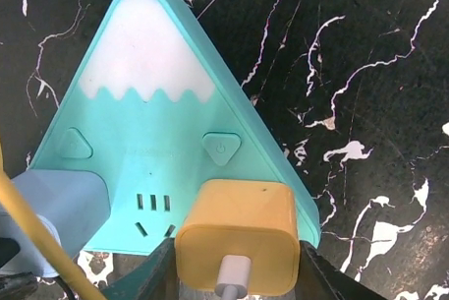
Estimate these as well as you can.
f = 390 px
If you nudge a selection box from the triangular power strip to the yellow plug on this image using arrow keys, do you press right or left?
Right.
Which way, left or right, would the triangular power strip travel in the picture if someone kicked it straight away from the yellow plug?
Left.
